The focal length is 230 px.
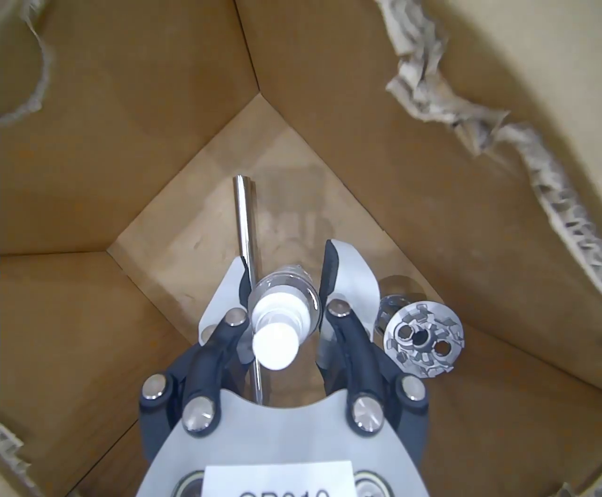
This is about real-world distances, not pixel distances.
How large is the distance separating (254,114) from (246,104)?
0.013 m

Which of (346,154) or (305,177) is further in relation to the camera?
(305,177)

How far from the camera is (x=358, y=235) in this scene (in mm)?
217

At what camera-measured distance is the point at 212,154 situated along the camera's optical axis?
217 mm

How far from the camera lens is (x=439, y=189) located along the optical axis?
0.108 m

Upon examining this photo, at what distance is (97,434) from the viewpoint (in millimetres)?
127

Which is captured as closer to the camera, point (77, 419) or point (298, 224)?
point (77, 419)

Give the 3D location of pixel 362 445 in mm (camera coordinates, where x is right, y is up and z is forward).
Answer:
(17, -47, 54)

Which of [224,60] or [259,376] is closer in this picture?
[224,60]

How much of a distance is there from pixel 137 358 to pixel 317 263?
0.171 meters

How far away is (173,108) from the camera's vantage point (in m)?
0.157

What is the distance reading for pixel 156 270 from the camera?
0.228m

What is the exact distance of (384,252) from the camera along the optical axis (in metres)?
0.219

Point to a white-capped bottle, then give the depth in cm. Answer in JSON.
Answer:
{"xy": [277, 324], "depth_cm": 7.2}

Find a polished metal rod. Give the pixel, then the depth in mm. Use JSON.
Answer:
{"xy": [246, 211], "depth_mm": 213}

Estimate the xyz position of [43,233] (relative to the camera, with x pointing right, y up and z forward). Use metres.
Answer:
(-0.182, 0.013, 0.157)

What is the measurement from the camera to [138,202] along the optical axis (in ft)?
0.694

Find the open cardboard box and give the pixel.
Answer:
(141, 94)

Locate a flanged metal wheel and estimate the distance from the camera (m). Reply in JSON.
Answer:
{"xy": [421, 336], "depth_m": 0.169}

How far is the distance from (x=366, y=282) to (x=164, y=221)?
0.678ft

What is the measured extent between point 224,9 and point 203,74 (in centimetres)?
4.1
